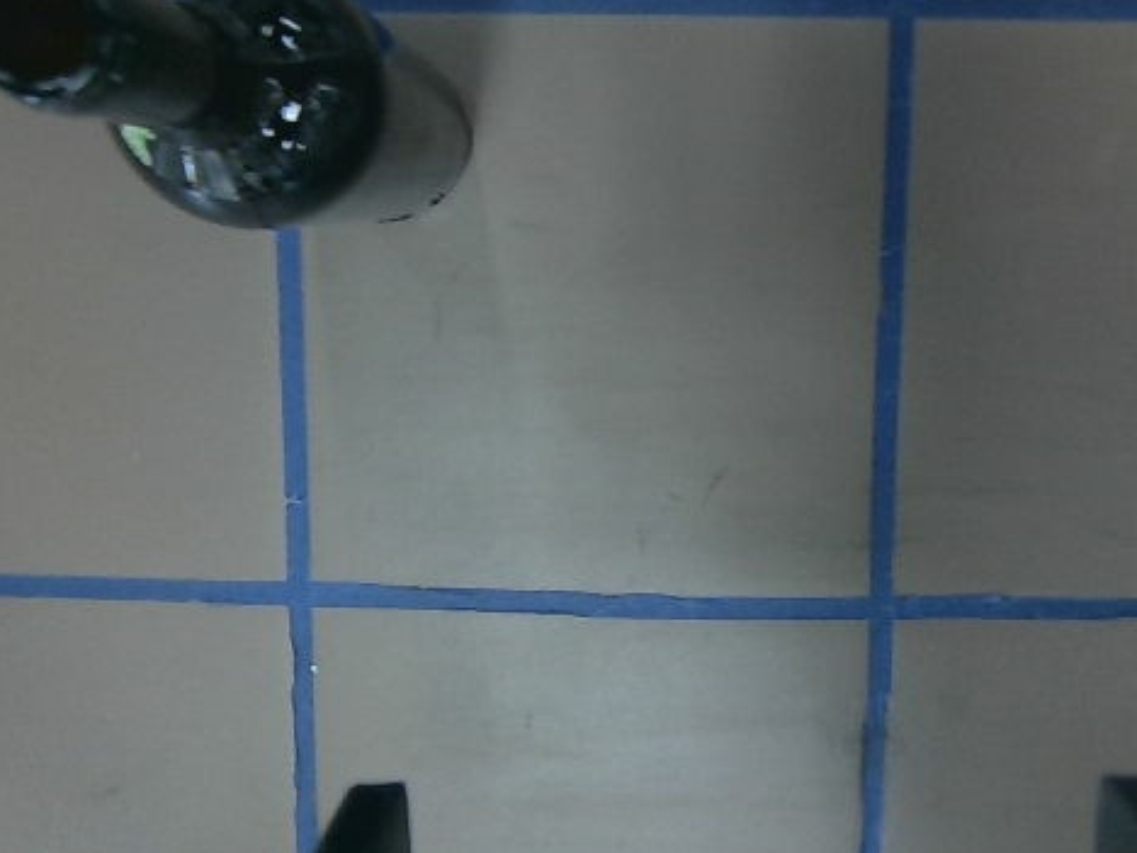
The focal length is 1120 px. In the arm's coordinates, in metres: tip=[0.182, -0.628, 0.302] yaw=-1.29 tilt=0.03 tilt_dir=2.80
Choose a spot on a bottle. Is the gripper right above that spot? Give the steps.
Bottle: at (253, 93)
Where the gripper would land: (703, 446)
Error right in the image ≈ -0.105 m
Error up in the image ≈ 0.116 m
Image right, in the arm's axes = (cos(yaw), sin(yaw)) = (cos(-1.29), sin(-1.29)) = (0.277, -0.961)
Image up, in the arm's axes = (-sin(yaw), cos(yaw)) = (0.961, 0.277)
Move = error right × image right + error up × image up = -0.105 × (0.277, -0.961) + 0.116 × (0.961, 0.277) = (0.082, 0.133) m
Target = tip + move = (0.182, -0.628) + (0.082, 0.133) = (0.264, -0.495) m
Distance to move = √(0.082² + 0.133²) = 0.156 m
Lined up (within 0.02 m)? 0.156 ≥ 0.02, so no
